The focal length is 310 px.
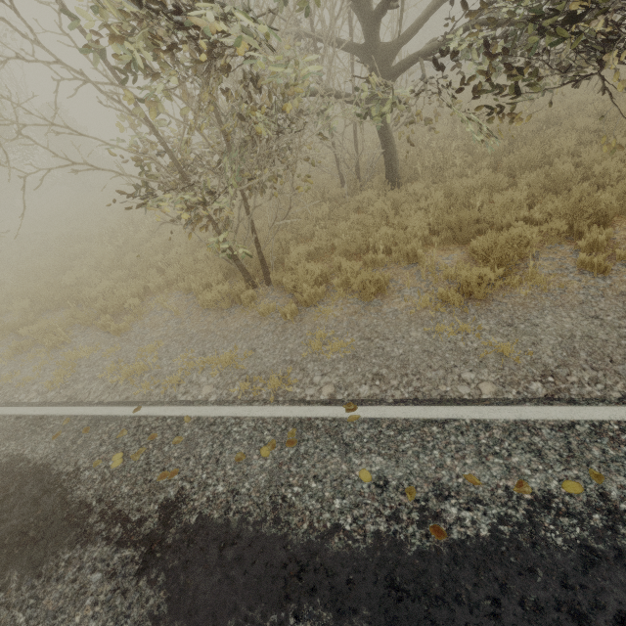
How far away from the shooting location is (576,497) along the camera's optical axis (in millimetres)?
2650

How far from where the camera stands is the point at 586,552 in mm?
2379

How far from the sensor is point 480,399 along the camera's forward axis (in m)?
3.66

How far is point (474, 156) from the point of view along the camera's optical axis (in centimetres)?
866

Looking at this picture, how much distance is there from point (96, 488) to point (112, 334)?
3.76m

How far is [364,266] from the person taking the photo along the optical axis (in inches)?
259

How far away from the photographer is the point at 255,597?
2682 mm

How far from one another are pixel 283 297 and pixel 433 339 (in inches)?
122

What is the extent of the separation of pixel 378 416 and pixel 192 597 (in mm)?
2458

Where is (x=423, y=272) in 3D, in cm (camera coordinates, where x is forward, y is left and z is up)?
(563, -198, 73)

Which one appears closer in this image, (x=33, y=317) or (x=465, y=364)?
(x=465, y=364)

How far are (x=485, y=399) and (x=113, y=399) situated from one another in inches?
226

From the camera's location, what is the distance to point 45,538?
141 inches

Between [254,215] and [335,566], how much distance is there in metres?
9.41

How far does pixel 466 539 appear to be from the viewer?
8.60 feet

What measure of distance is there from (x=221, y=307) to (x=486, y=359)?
509 cm

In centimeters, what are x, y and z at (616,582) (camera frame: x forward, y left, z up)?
(222, -215, -191)

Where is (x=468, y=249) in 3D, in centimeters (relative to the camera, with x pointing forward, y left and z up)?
(616, -305, 124)

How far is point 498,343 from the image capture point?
425 cm

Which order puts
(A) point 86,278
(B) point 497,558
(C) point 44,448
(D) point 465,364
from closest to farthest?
1. (B) point 497,558
2. (D) point 465,364
3. (C) point 44,448
4. (A) point 86,278

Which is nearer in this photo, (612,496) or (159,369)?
(612,496)

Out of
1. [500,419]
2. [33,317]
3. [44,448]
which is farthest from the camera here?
[33,317]
